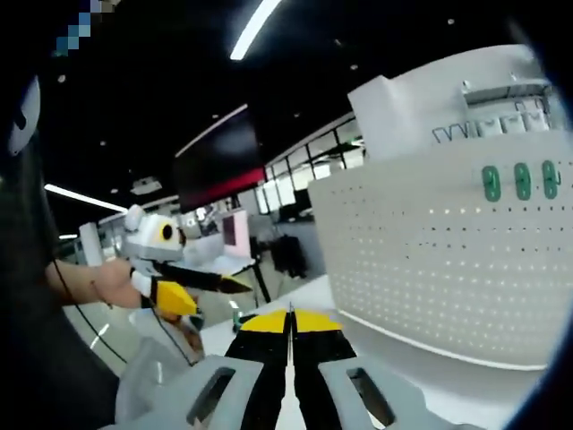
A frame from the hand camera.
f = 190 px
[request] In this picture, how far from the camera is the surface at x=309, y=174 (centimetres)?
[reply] Somewhere near 500.1 centimetres.
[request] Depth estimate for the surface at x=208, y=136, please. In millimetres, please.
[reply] About 757 millimetres.
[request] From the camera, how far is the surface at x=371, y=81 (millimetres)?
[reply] Roughly 2072 millimetres from the viewpoint.
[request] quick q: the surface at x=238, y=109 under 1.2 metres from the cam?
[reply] yes
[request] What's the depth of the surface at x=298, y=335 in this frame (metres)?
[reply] Around 0.076 metres.
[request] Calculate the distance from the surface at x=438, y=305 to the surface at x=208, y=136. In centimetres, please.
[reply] Looks like 98.3 centimetres.
